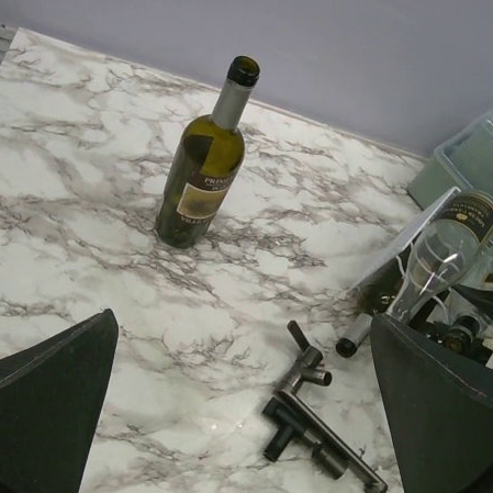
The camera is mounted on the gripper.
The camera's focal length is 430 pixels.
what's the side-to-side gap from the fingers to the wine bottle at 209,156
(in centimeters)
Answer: left: 5.1 cm
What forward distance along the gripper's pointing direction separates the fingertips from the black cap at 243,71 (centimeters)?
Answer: ~31.2 cm
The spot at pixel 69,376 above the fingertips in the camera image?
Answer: no
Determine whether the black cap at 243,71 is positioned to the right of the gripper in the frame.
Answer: no
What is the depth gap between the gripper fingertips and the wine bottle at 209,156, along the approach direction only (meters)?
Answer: ~0.313 m
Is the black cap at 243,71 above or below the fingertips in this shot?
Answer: above
